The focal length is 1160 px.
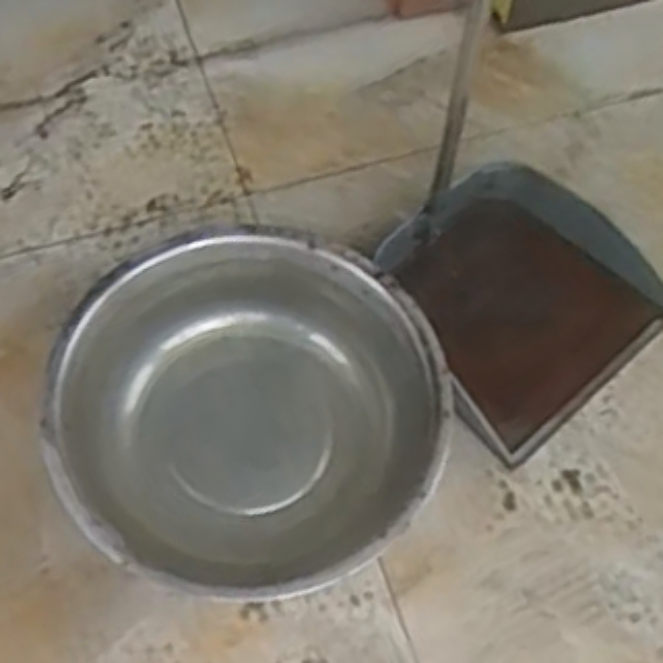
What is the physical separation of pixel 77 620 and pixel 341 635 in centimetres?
24.6

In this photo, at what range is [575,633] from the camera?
43.28 inches

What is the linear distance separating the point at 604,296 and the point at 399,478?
0.346m

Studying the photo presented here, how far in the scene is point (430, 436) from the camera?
3.539ft

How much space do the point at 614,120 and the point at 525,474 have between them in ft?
1.597

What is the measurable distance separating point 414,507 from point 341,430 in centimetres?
12.6

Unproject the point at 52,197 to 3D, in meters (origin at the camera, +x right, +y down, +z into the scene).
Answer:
(-0.320, -0.154, 1.303)

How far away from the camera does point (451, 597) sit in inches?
43.58

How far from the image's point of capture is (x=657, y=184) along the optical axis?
1371 millimetres

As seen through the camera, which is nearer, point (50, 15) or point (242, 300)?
point (242, 300)

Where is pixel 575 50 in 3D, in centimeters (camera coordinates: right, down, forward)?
(30.6, -35.4, 146.9)

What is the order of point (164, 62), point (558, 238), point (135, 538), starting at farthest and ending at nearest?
1. point (164, 62)
2. point (558, 238)
3. point (135, 538)

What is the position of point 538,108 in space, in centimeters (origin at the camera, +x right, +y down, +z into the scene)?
(25.0, -27.1, 141.9)

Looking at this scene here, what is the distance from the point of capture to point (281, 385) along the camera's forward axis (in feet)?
3.768

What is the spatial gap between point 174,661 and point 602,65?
88.9 cm

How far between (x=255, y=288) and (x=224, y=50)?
0.414 metres

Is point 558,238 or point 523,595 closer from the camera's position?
point 523,595

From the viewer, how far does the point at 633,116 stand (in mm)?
1422

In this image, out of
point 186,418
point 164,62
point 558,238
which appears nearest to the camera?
point 186,418

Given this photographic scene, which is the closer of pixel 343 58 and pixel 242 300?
pixel 242 300

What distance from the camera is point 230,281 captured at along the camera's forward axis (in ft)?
3.799

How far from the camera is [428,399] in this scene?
111.7cm

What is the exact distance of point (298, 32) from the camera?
4.752 ft
